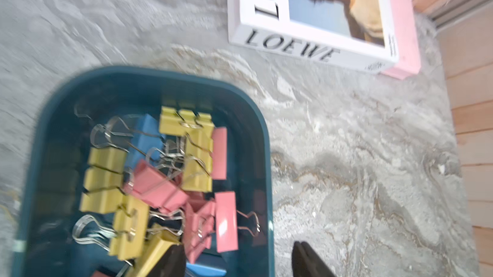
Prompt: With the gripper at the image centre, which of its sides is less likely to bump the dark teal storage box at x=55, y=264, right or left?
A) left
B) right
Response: B)

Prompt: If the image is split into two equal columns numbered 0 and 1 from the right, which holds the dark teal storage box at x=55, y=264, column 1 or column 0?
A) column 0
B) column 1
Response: B)

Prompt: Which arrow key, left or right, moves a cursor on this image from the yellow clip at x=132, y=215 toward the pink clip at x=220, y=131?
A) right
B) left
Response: A)

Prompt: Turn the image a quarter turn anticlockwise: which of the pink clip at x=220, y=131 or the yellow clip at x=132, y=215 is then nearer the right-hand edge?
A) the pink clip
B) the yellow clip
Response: B)

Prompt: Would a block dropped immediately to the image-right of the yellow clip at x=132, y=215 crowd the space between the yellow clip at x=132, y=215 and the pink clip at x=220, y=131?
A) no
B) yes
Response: B)

